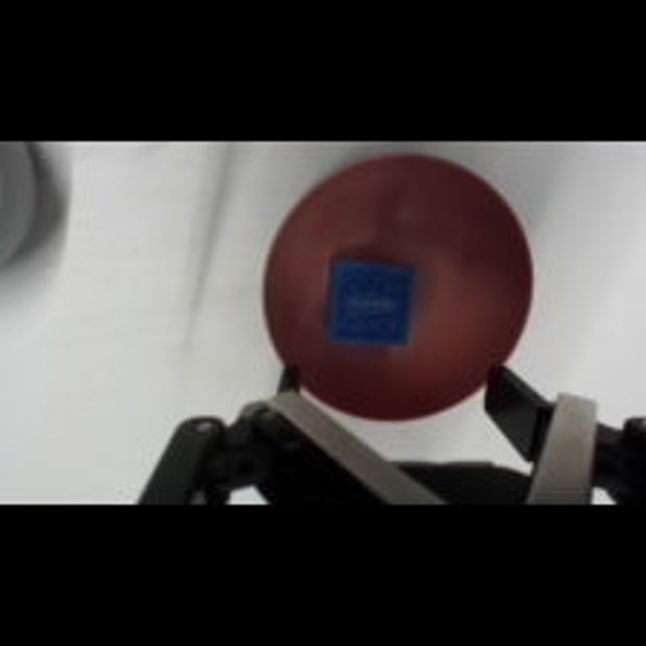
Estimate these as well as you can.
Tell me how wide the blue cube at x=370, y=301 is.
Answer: 57 mm
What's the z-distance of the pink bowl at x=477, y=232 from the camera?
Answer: 243 mm
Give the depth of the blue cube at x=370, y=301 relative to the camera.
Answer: 254 mm
